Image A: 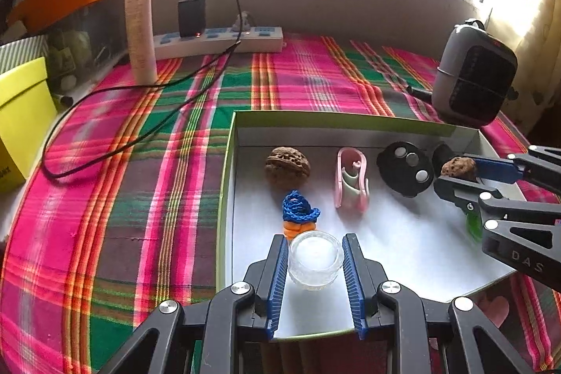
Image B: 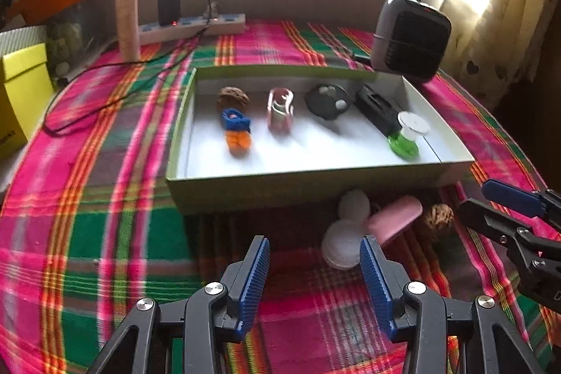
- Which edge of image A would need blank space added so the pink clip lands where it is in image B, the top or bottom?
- bottom
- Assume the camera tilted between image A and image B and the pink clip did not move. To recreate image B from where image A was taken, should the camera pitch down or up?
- down
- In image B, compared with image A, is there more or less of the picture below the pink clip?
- more
